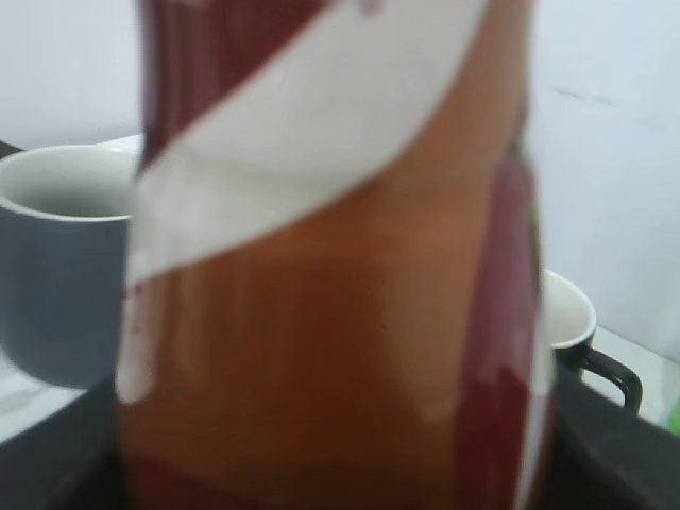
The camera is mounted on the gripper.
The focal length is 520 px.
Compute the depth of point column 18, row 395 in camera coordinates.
roughly 29.8 cm
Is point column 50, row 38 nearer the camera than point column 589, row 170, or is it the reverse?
point column 589, row 170
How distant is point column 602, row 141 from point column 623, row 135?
roughly 1.7 cm
